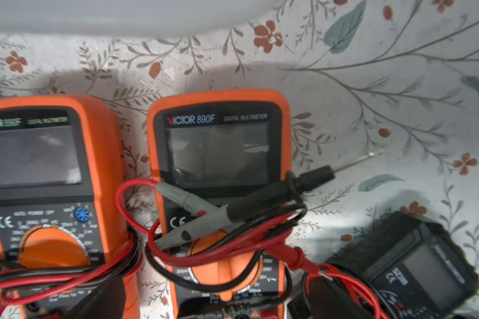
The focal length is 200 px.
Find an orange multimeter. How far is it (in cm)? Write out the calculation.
Pixel: (44, 144)
Endpoints: (38, 96), (51, 261)
Apparent span = sqrt((51 - 38)**2 + (261 - 96)**2) = 166 px
Real span ~ 9.5 cm
Depth = focal length * real span / apparent span = 200 * 9.5 / 166 = 11.4 cm
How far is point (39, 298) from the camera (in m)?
0.117
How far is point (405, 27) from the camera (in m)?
0.133
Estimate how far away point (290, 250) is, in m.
0.108
